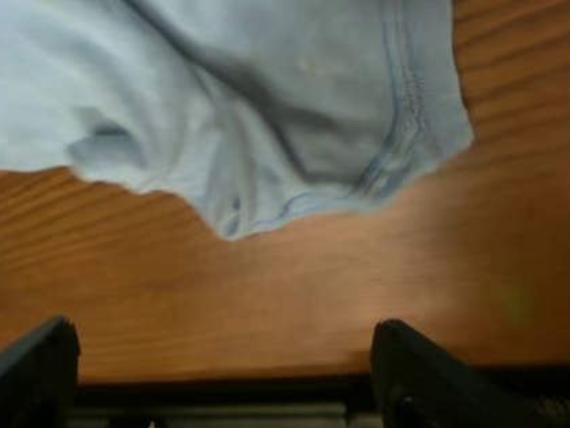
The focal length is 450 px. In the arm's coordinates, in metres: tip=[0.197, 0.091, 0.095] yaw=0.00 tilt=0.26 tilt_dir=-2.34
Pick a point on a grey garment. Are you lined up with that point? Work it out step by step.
Grey garment: pixel (214, 66)
Going straight down, the gripper lands at: (269, 128)
Error right in the picture: about -0.024 m
Error up in the picture: about 0.019 m
Picture right, in the arm's axes = (cos(yaw), sin(yaw)) = (cos(0.00), sin(0.00)) = (1.000, 0.000)
Picture up, in the arm's axes = (-sin(yaw), cos(yaw)) = (0.000, 1.000)
Move = error right * picture right + error up * picture up = -0.024 * (1.000, 0.000) + 0.019 * (0.000, 1.000) = (-0.024, 0.019) m
Goal = tip + move = (0.197, 0.091) + (-0.024, 0.019) = (0.173, 0.110) m
Length of the move = sqrt((-0.024)^2 + 0.019^2) = 0.031 m
Lined up (within 0.02 m)? 0.031 >= 0.02, so no
